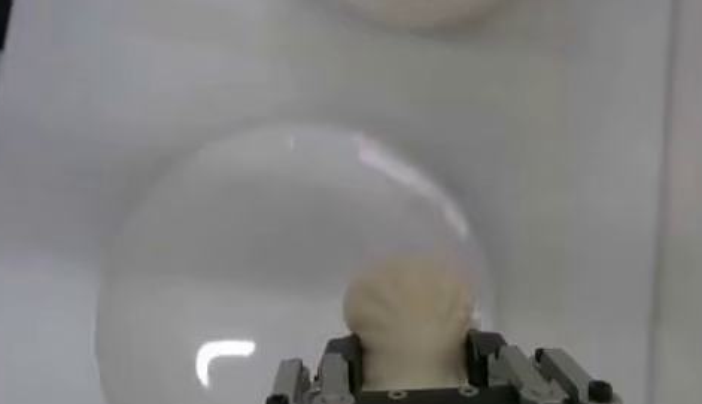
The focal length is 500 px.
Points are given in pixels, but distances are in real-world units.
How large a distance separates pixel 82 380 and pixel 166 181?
6.54 inches

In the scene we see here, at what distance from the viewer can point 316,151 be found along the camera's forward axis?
421mm

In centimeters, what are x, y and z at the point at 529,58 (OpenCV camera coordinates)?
(17.5, -13.9, 47.7)

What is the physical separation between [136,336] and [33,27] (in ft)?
0.859

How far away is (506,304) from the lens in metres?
0.435

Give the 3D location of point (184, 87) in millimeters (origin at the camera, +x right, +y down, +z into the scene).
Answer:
(-139, -96, 434)

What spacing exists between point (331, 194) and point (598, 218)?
258mm

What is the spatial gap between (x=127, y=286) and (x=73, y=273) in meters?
0.045

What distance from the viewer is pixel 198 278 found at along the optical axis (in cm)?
40.3

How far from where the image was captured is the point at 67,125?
41.7cm

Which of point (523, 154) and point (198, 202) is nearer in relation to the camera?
point (198, 202)

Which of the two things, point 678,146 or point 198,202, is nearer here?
point 198,202

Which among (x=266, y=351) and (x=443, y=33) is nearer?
(x=266, y=351)

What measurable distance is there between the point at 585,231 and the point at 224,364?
0.345m

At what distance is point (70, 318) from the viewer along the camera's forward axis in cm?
39.4

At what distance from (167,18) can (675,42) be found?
0.494 metres

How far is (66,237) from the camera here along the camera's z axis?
40.3 centimetres

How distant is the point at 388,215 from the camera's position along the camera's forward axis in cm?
42.4

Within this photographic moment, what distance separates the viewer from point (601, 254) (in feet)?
1.489

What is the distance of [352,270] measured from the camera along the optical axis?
41.7 centimetres

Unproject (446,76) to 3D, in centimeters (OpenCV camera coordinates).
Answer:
(9.0, -11.7, 46.4)
